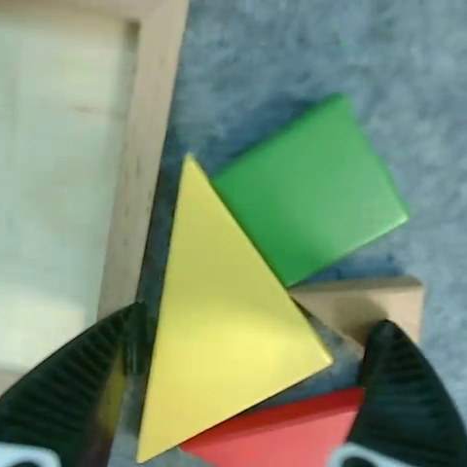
required jaw opening for the green square (inches): 1.4
camera-to-red triangle near 277,439 distance (inches): 5.0
the yellow triangle near 224,315 distance from lens (inches): 4.5
depth to the green square (inches): 4.1
the red triangle near 277,439 distance from the green square near 306,190 (inches): 2.9
